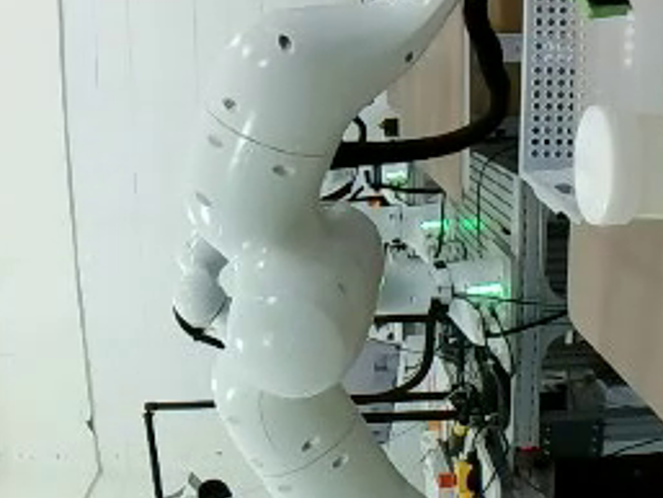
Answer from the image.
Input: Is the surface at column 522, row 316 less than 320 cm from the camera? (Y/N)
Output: Y
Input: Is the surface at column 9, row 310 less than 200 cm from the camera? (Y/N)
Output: N
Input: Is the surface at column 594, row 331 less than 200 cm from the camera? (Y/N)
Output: Y
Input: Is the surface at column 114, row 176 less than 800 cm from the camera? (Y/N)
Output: Y
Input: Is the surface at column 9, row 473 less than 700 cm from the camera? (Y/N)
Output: Y
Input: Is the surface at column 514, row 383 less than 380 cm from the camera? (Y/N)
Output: Y
